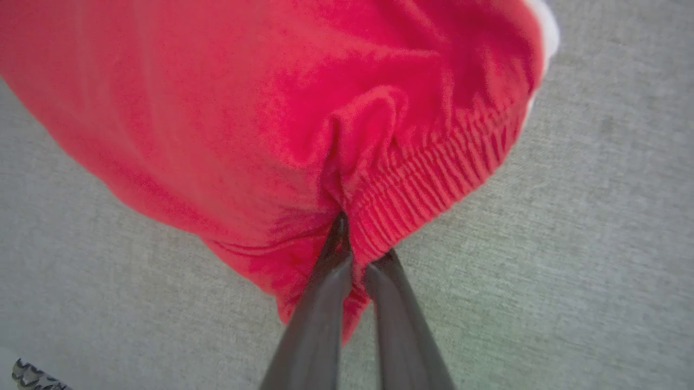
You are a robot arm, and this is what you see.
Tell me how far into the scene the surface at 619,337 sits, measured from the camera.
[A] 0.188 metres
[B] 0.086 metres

[B]

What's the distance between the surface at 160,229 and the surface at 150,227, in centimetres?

0.5 centimetres

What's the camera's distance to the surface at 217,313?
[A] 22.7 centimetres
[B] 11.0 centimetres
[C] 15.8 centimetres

[B]

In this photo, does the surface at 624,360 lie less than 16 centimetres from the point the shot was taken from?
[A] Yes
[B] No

[A]

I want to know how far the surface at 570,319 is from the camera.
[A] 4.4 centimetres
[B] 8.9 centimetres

[B]

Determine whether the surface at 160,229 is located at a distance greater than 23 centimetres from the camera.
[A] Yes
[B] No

[B]

